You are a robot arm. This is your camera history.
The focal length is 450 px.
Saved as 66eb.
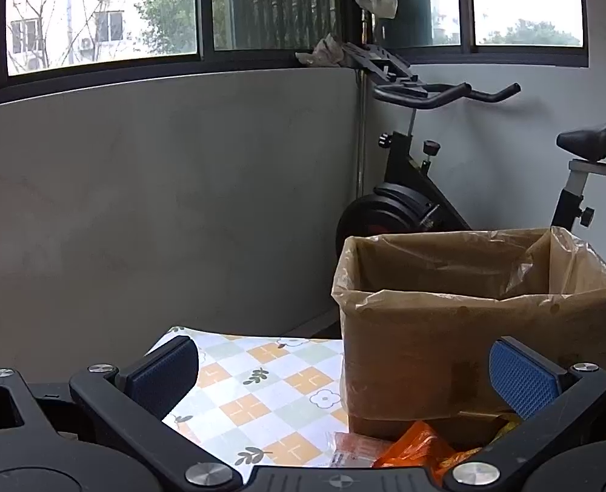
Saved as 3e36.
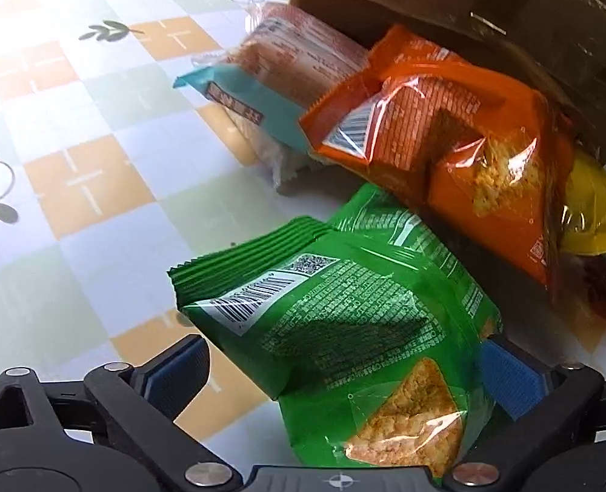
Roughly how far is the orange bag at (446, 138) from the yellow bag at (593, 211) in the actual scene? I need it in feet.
0.4 feet
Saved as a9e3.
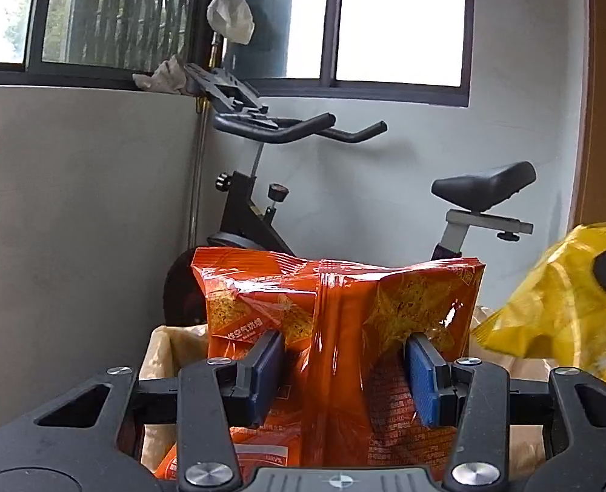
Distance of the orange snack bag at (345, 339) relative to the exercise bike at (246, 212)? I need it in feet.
3.3 feet
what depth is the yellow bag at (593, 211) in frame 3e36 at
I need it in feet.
0.7 feet
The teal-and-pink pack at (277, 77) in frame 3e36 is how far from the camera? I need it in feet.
0.6 feet
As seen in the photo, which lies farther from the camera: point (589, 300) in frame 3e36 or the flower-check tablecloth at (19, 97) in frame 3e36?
point (589, 300) in frame 3e36
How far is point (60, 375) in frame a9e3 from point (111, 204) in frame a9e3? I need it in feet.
1.5 feet
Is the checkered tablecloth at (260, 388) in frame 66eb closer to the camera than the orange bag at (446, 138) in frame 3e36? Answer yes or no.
no
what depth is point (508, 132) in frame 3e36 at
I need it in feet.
0.5 feet
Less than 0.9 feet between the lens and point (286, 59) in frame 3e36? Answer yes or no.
yes
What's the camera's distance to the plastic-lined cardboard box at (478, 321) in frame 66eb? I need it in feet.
1.1 feet
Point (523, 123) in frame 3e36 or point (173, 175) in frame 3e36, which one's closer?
point (523, 123) in frame 3e36
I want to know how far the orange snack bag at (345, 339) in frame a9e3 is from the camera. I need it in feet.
0.4 feet
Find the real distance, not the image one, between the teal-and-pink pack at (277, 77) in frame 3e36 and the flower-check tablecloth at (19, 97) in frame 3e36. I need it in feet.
0.5 feet
